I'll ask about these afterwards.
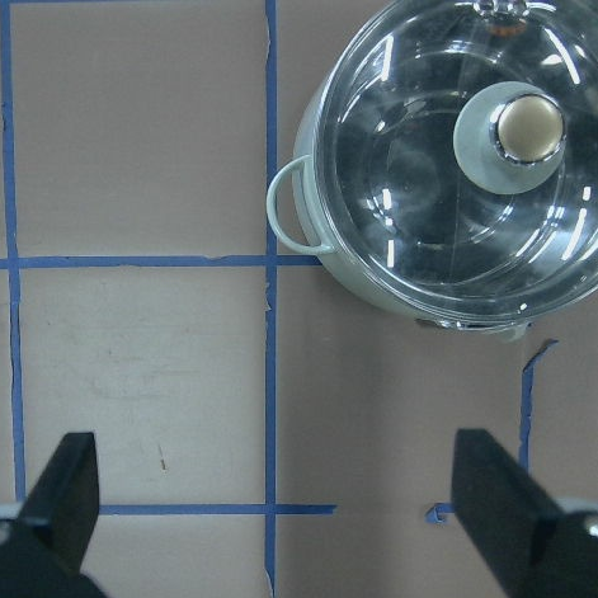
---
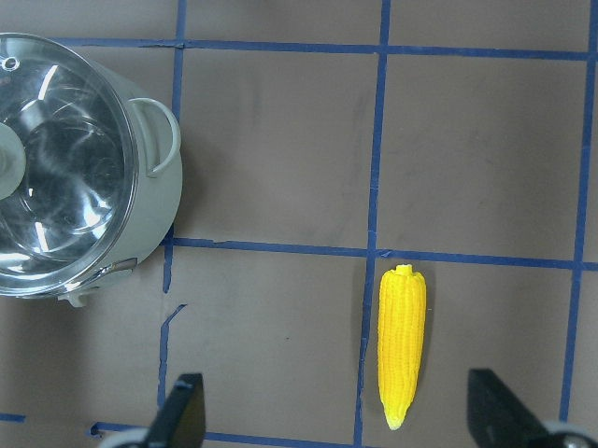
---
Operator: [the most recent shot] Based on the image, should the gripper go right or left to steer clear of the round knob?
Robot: right
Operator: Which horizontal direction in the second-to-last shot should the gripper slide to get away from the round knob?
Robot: left
